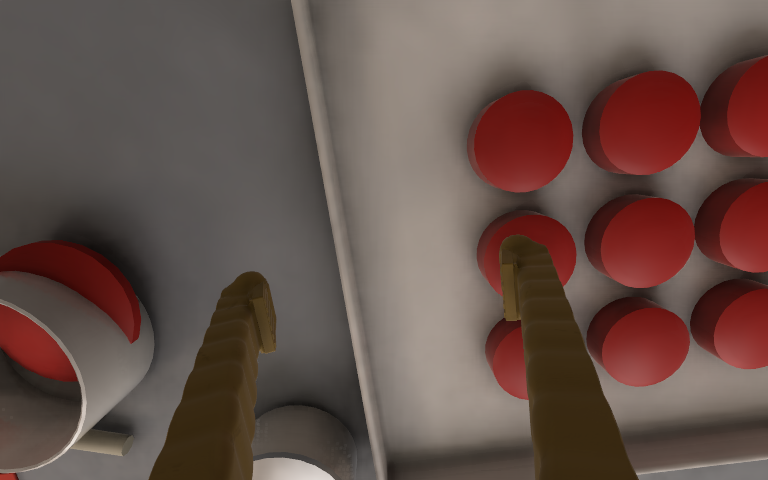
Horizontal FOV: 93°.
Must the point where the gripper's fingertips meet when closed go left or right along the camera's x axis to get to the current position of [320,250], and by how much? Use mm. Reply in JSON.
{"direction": "left", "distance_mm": 51}

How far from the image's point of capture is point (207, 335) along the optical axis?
0.517 feet

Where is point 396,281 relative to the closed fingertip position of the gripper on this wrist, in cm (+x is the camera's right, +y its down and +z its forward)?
(0.9, 0.5, 5.7)

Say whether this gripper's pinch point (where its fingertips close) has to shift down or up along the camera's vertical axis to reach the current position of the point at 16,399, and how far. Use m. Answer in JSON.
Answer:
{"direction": "down", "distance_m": 0.100}

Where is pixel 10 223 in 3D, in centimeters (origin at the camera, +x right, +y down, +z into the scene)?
(-28.9, -1.3, 28.4)

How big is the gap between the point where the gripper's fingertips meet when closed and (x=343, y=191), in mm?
80

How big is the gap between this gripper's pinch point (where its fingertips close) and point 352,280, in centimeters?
4.3

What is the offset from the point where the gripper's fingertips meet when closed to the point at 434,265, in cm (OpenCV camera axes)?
(3.9, -0.7, 5.4)

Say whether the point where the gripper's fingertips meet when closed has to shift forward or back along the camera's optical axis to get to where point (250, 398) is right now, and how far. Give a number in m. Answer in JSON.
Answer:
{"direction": "back", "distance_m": 0.097}

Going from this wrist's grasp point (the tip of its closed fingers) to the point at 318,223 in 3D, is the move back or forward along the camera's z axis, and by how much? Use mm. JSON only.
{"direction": "forward", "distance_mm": 52}

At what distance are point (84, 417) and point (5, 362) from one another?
13.6 centimetres

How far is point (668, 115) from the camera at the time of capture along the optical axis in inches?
9.31

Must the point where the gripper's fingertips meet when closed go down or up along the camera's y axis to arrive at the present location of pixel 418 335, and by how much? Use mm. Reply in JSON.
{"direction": "down", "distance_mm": 51}

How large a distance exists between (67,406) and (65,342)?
0.13 meters

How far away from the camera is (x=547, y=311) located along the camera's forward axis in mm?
135

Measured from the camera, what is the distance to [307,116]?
26.7cm

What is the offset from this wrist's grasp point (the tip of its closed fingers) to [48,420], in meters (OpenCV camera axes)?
(-0.265, 0.115, 0.057)

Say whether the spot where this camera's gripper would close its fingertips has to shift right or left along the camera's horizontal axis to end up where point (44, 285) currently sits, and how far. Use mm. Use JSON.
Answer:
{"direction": "left", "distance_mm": 226}

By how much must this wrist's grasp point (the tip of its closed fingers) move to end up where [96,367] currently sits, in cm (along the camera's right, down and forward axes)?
(-19.0, 5.7, 0.9)

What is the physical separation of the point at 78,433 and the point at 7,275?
0.12 m
